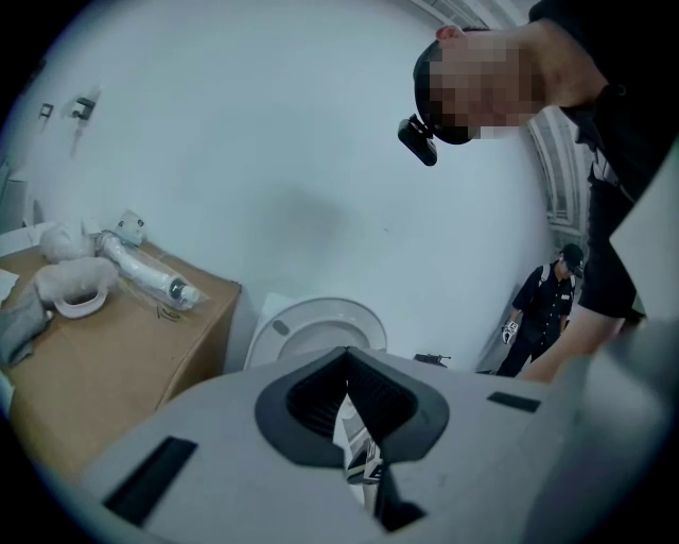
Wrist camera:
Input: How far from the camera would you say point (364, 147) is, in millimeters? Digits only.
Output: 468
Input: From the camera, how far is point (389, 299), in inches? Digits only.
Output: 26.1
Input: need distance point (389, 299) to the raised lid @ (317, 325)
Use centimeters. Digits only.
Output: 41.0
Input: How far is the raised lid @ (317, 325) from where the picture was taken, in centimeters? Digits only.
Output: 34.6
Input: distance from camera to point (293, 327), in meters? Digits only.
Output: 0.320
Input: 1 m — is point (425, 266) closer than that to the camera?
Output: Yep.
